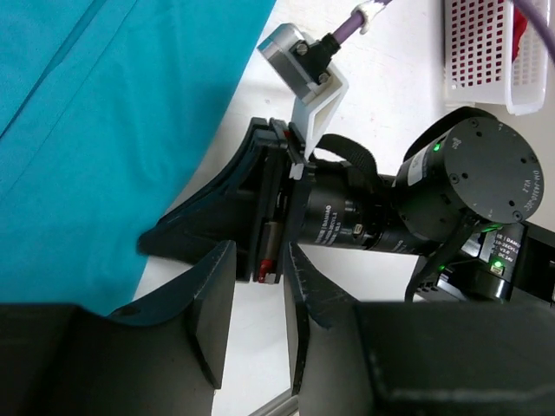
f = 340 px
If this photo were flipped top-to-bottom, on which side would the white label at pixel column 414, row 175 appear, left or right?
Right.

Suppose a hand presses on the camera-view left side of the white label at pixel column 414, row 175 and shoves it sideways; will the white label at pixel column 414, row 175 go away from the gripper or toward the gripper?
Away from the gripper.

